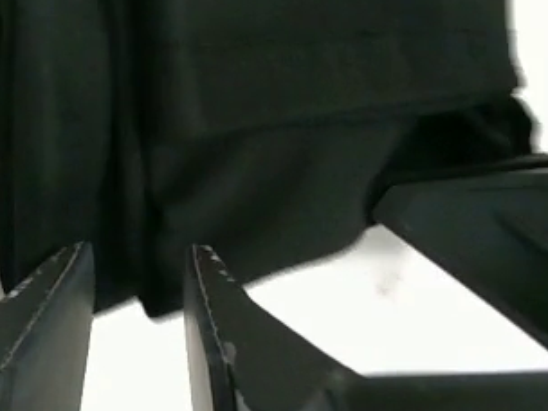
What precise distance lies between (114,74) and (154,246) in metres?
0.041

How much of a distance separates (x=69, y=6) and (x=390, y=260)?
0.644ft

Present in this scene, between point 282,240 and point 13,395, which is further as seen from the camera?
point 282,240

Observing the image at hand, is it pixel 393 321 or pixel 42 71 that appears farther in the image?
pixel 393 321

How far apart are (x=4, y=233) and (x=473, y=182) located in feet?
0.468

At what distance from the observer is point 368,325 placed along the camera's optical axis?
296mm

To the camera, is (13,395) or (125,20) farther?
(125,20)

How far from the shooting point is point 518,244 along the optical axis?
228 millimetres

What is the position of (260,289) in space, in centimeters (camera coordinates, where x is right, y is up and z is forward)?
(-0.5, -2.7, 23.4)

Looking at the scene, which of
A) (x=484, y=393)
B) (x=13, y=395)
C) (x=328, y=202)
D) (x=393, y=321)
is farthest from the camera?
(x=393, y=321)

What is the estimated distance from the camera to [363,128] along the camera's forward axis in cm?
21.6

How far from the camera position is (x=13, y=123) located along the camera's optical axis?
13.7 centimetres

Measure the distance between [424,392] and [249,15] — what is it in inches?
5.89

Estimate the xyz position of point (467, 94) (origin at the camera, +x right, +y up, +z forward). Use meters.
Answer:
(0.061, 0.036, 0.237)

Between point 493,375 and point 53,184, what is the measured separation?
0.395 ft

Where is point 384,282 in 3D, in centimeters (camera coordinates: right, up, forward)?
(4.4, -3.1, 30.2)

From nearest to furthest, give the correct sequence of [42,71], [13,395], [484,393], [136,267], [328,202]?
[484,393], [13,395], [42,71], [136,267], [328,202]

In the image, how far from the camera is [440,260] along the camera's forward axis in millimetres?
230

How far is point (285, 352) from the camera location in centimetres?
8.9

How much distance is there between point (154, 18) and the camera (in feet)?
0.504

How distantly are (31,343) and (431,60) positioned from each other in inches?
6.79

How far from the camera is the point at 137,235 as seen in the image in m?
0.158

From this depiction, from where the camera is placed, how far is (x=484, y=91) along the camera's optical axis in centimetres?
24.2
